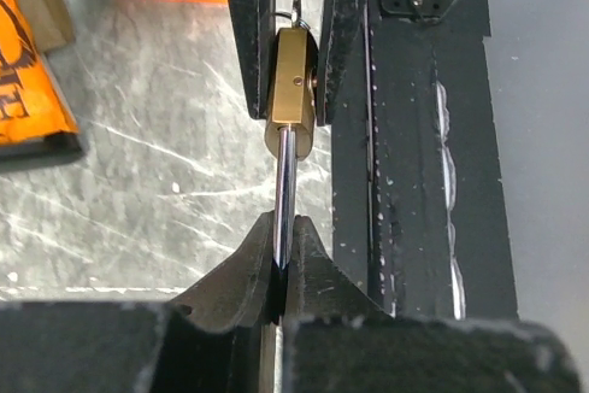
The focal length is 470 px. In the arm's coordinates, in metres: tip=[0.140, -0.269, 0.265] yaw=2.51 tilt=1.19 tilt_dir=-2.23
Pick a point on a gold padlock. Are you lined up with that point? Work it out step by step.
Gold padlock: pixel (292, 99)
Going straight down, the gripper lands at: (289, 225)
Error right in the image ≈ -0.002 m
Error up in the image ≈ 0.022 m
Image right, in the arm's axes = (cos(yaw), sin(yaw)) = (cos(2.51), sin(2.51)) = (-0.807, 0.590)
Image up, in the arm's axes = (-sin(yaw), cos(yaw)) = (-0.590, -0.807)
Move = error right × image right + error up × image up = -0.002 × (-0.807, 0.590) + 0.022 × (-0.590, -0.807) = (-0.011, -0.019) m
New position = tip + move = (0.140, -0.269) + (-0.011, -0.019) = (0.129, -0.288) m
Distance to move = √((-0.011)² + (-0.019)²) = 0.022 m
Lined up (within 0.02 m)? 0.022 ≥ 0.02, so no
